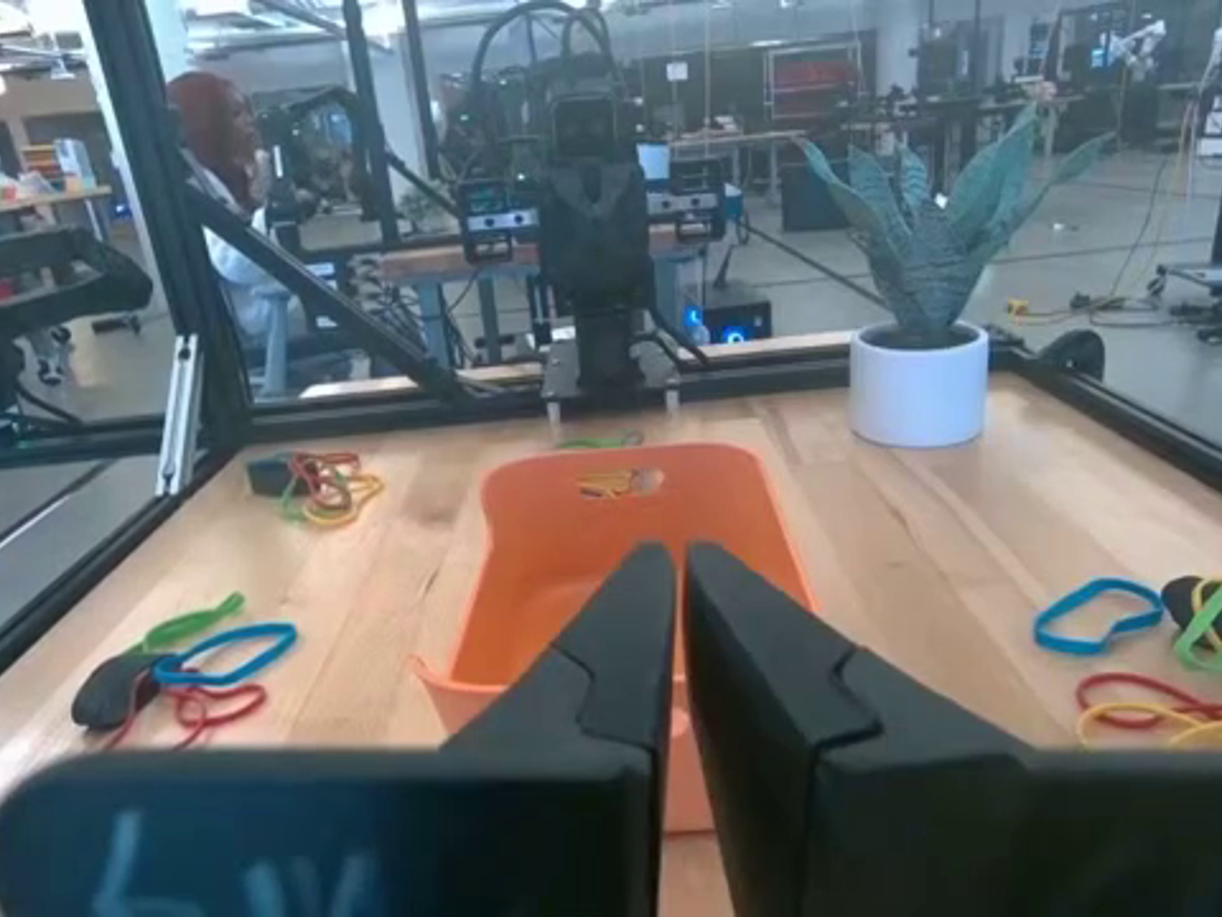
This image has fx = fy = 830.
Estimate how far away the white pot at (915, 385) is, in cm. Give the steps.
True span ≈ 9.4 cm
Edges: (851, 384), (986, 384)
Apparent span = 986 - 851 = 135 px
Depth = focal length · true span / apparent span = 830 · 9.4 / 135 = 57.8 cm
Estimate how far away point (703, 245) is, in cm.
63.6
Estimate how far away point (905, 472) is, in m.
0.573
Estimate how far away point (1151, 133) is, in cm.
365.9
